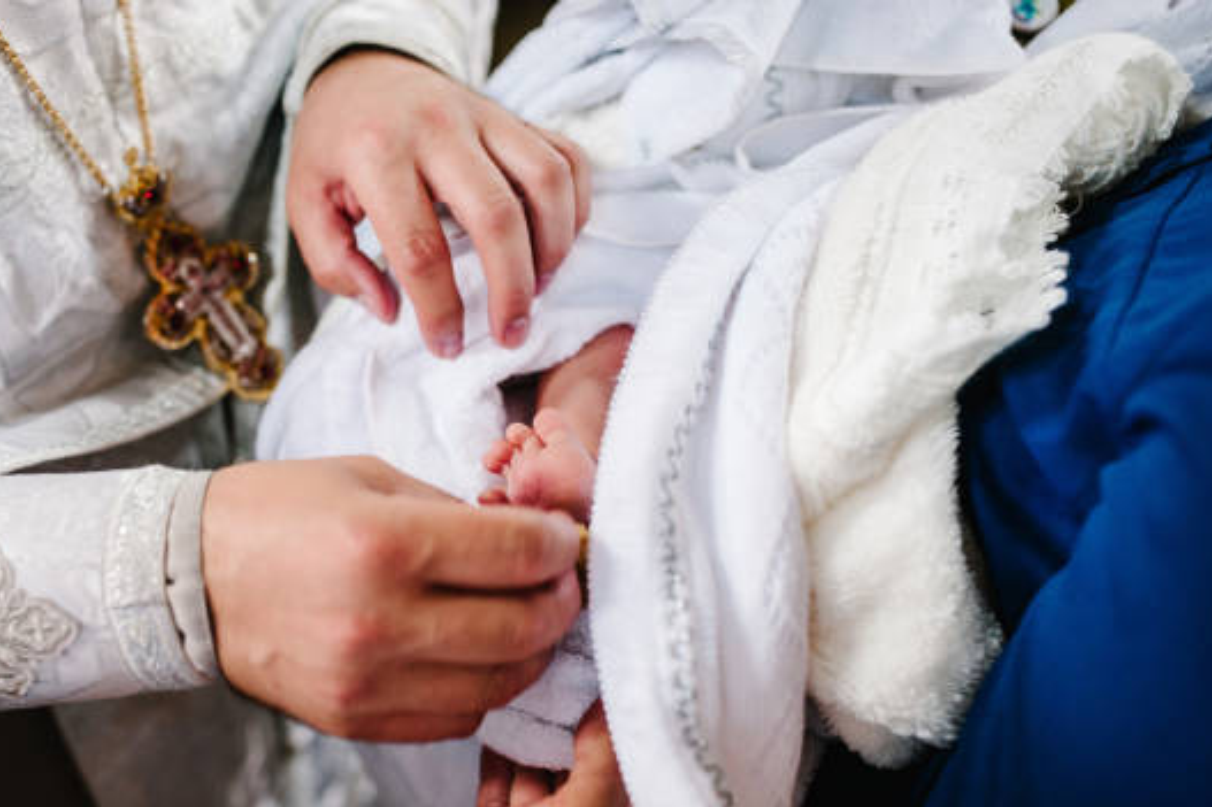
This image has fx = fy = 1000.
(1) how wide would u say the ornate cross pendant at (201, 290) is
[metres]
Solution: 0.055 m
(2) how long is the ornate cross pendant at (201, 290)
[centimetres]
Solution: 10.8 cm
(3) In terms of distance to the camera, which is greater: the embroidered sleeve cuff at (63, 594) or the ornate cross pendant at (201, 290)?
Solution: the ornate cross pendant
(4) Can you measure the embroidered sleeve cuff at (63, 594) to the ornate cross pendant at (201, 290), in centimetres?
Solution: 18.1 cm
